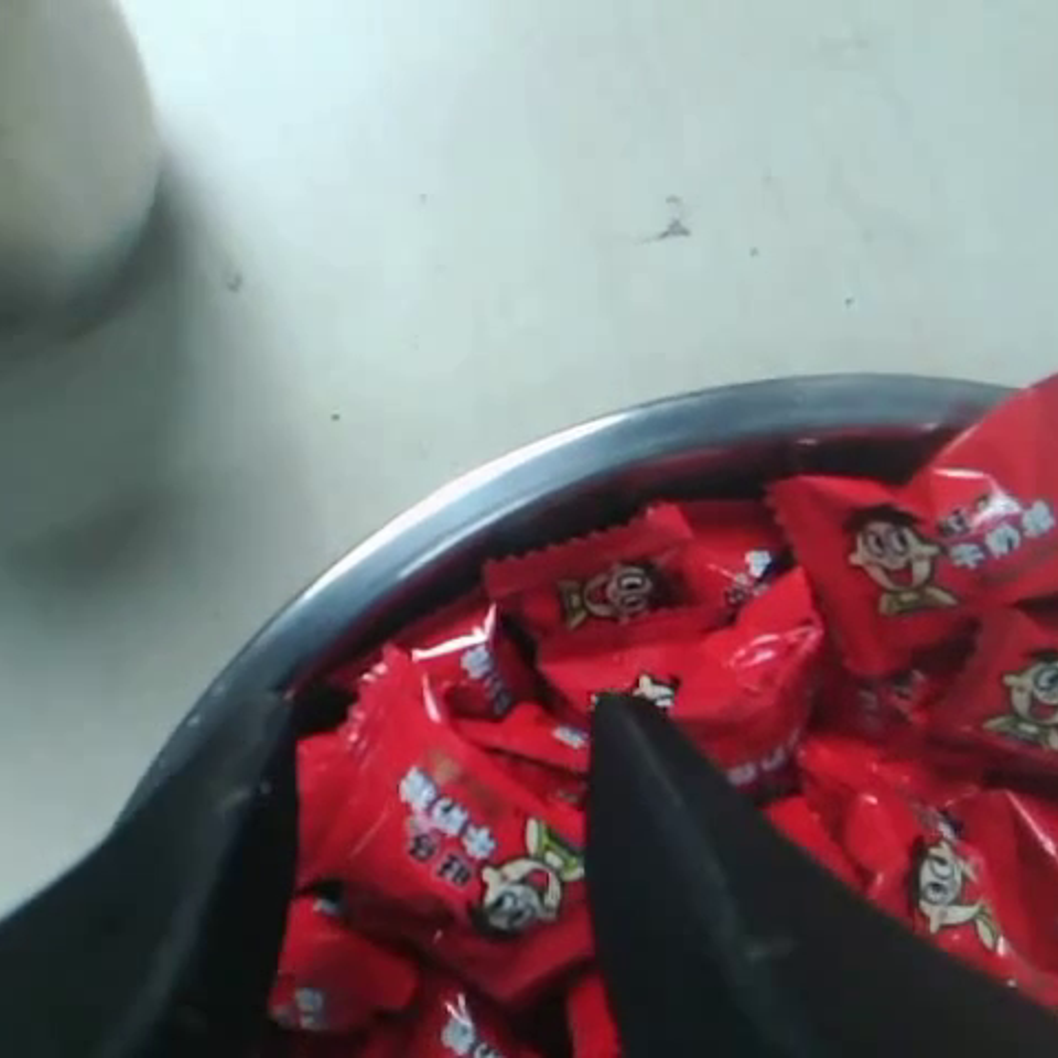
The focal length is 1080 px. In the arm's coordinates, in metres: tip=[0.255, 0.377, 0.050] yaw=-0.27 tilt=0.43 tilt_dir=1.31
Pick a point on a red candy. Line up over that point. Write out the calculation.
Red candy: pixel (1030, 508)
Where the gripper would land: (444, 741)
Error right in the picture ≈ 0.075 m
Error up in the picture ≈ 0.031 m
Picture right, in the arm's axes = (cos(yaw), sin(yaw)) = (cos(-0.27), sin(-0.27)) = (0.964, -0.267)
Picture up, in the arm's axes = (-sin(yaw), cos(yaw)) = (0.267, 0.964)
Move = error right * picture right + error up * picture up = 0.075 * (0.964, -0.267) + 0.031 * (0.267, 0.964) = (0.081, 0.010) m
Goal = tip + move = (0.255, 0.377) + (0.081, 0.010) = (0.336, 0.387) m
Distance to move = sqrt(0.081^2 + 0.010^2) = 0.082 m
Lined up to begin with (within 0.02 m)? 0.082 >= 0.02, so no
